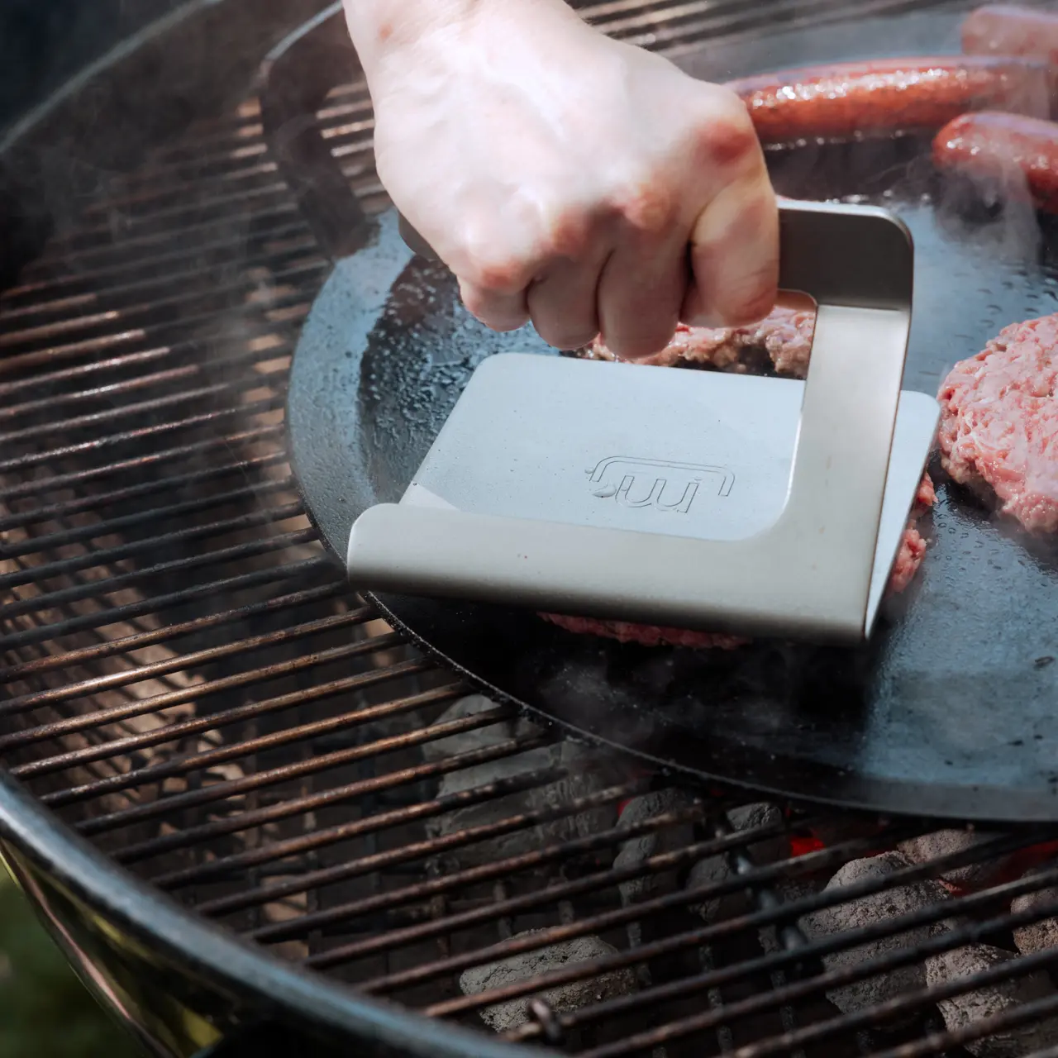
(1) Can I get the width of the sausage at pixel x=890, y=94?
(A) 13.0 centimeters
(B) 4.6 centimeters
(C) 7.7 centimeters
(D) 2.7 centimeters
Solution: D
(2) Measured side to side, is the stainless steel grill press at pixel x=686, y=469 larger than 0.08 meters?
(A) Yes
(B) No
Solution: A
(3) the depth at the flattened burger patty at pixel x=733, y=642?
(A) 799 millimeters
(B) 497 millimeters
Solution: B
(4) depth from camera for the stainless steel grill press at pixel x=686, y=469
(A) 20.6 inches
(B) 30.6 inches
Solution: A
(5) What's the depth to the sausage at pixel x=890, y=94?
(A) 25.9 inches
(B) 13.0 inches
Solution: A
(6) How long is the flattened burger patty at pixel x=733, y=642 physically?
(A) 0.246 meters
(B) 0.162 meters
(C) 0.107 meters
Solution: C
